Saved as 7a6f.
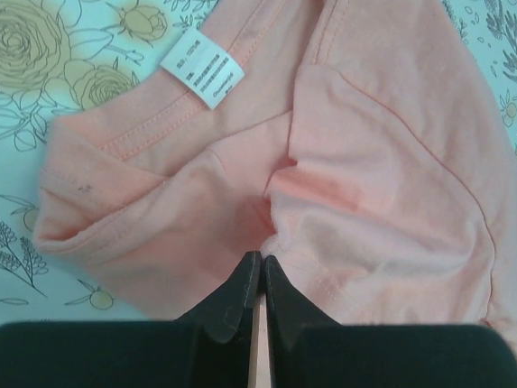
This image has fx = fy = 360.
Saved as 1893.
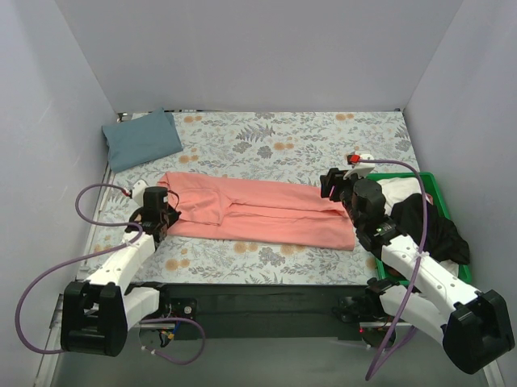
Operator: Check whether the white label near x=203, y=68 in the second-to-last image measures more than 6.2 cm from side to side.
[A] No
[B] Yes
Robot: A
